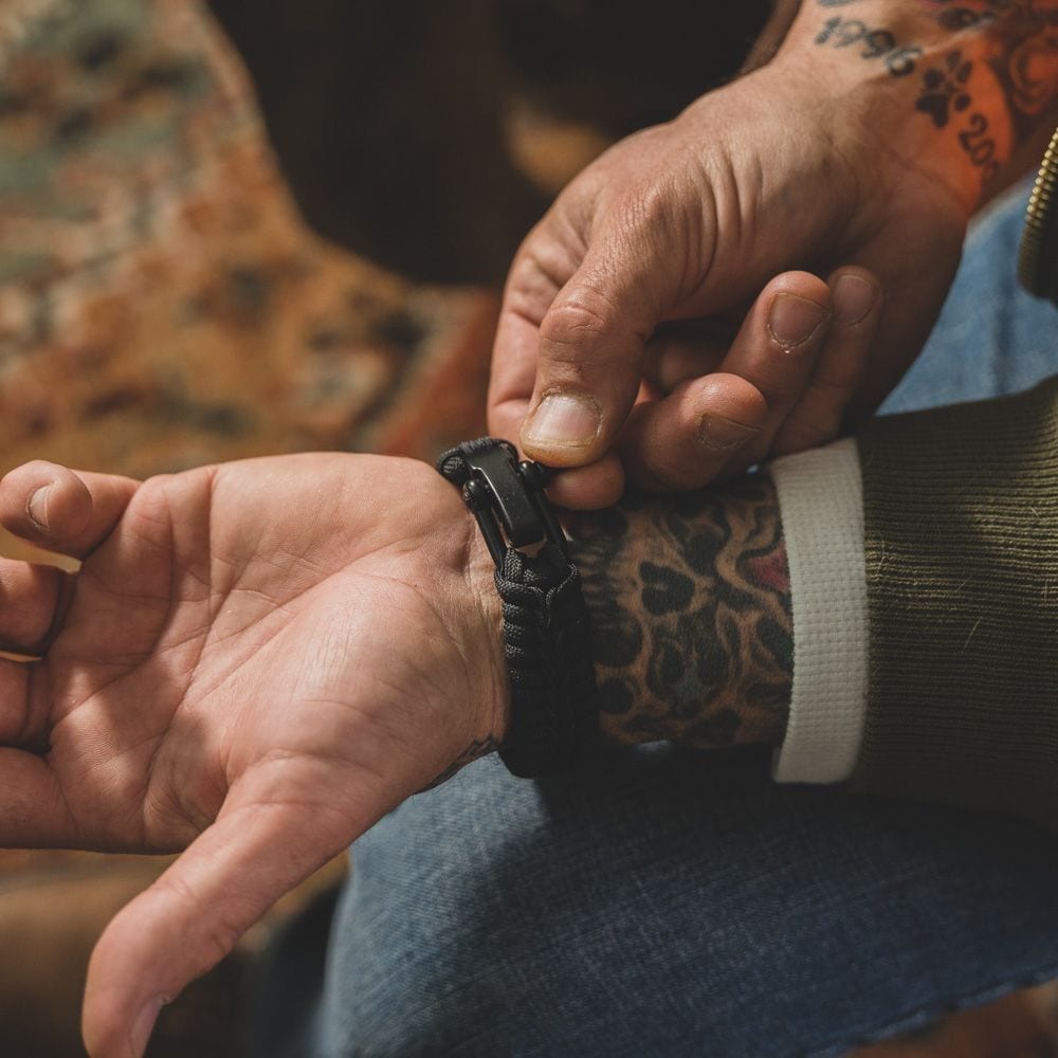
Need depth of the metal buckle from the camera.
about 379 mm
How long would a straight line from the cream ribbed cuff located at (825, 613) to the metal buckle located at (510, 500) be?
about 80 mm
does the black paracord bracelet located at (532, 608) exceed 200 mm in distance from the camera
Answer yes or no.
yes
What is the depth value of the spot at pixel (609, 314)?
about 385 mm
